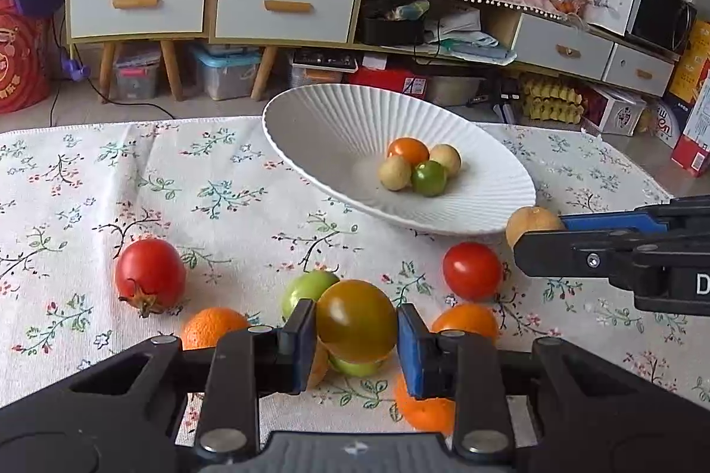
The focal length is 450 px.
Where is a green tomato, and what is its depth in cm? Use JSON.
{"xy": [307, 288], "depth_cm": 22.1}
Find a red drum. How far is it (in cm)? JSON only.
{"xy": [9, 68], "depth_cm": 89.1}
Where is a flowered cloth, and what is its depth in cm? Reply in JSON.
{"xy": [41, 196], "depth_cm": 26.9}
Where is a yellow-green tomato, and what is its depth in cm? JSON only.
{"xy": [357, 320], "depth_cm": 14.8}
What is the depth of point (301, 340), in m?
0.115
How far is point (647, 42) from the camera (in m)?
1.369
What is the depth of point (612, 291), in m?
0.289
